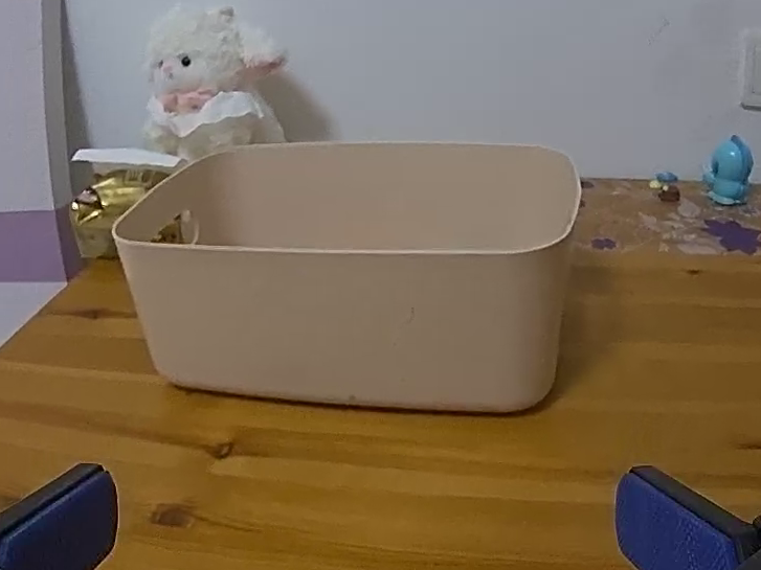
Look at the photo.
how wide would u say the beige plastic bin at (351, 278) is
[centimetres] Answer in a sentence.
The estimated width of the beige plastic bin at (351, 278) is 26.8 centimetres.
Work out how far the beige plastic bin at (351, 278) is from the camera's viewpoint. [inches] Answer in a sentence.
In this image, the depth of the beige plastic bin at (351, 278) is roughly 17.0 inches.
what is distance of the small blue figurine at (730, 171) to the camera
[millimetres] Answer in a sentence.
From the lens, the small blue figurine at (730, 171) is about 738 millimetres away.
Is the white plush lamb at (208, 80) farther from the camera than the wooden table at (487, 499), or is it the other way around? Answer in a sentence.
Of the white plush lamb at (208, 80) and the wooden table at (487, 499), the camera is farther from the white plush lamb.
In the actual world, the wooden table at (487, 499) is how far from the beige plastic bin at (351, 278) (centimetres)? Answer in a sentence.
As the crow flies, the wooden table at (487, 499) to the beige plastic bin at (351, 278) is 14.3 centimetres.
